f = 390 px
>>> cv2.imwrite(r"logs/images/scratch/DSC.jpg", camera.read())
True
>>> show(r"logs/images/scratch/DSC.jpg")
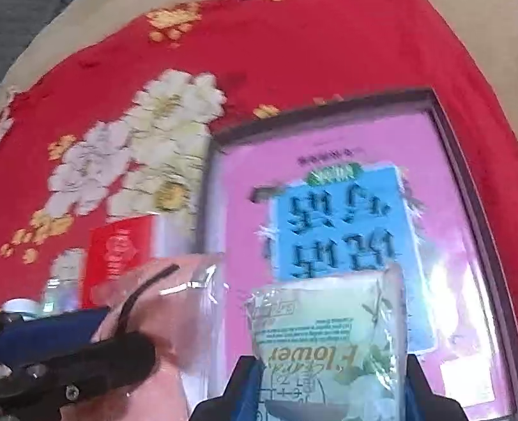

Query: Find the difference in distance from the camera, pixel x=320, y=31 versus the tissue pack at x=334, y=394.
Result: approximately 0.392 meters
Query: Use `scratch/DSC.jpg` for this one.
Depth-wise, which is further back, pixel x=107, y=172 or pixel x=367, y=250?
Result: pixel x=107, y=172
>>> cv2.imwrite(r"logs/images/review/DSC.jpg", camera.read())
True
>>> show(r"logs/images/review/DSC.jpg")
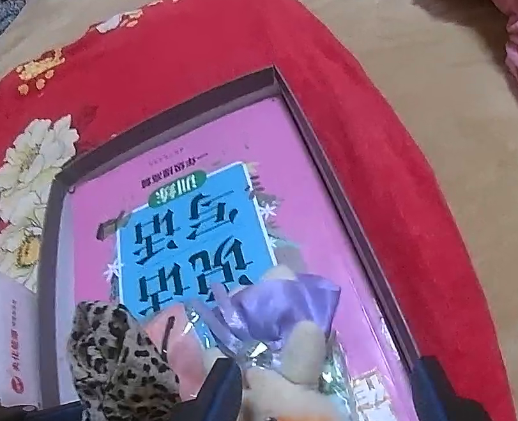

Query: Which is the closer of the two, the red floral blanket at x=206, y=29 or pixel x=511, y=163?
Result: pixel x=511, y=163
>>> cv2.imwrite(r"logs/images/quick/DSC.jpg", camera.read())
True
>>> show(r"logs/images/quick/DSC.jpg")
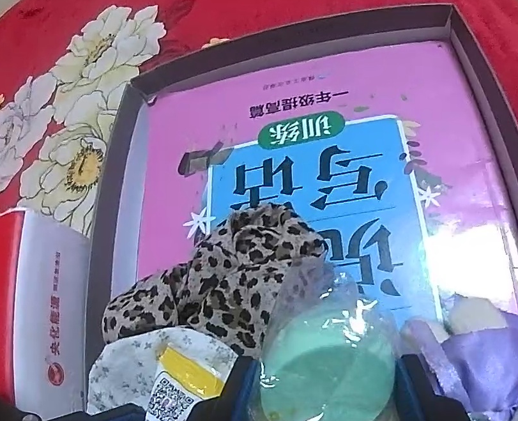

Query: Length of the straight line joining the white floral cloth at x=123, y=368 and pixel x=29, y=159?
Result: approximately 0.270 meters
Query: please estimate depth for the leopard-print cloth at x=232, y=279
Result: approximately 0.151 meters
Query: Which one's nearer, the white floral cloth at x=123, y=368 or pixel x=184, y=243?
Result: the white floral cloth at x=123, y=368
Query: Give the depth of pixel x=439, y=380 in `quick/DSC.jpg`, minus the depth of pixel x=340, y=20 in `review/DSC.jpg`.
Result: -0.311 meters
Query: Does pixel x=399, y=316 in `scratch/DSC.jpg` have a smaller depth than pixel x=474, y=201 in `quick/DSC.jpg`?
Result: yes
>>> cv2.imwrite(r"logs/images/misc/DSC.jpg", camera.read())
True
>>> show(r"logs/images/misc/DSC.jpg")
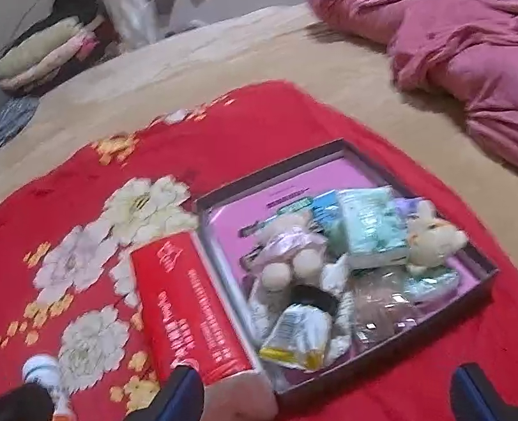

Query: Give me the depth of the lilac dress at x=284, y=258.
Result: approximately 0.316 meters
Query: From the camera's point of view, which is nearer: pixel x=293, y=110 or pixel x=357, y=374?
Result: pixel x=357, y=374
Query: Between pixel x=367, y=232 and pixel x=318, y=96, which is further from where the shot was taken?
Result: pixel x=318, y=96
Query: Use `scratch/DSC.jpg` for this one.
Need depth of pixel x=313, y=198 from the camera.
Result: approximately 0.341 meters
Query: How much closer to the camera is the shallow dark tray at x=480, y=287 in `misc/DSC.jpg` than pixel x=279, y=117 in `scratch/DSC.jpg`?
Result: 0.078 meters
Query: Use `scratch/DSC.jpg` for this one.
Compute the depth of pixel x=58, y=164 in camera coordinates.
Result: approximately 0.540 meters
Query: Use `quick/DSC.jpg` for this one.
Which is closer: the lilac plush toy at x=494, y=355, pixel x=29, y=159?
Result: the lilac plush toy at x=494, y=355
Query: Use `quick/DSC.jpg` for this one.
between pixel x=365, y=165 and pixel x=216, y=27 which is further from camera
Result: pixel x=216, y=27
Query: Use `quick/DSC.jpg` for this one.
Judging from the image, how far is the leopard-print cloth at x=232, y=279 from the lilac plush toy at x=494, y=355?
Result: approximately 0.100 meters
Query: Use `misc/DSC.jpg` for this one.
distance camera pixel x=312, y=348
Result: approximately 0.278 meters
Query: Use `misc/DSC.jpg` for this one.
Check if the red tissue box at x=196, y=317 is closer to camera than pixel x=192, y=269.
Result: yes
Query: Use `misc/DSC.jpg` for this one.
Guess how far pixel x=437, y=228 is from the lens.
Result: approximately 0.325 meters
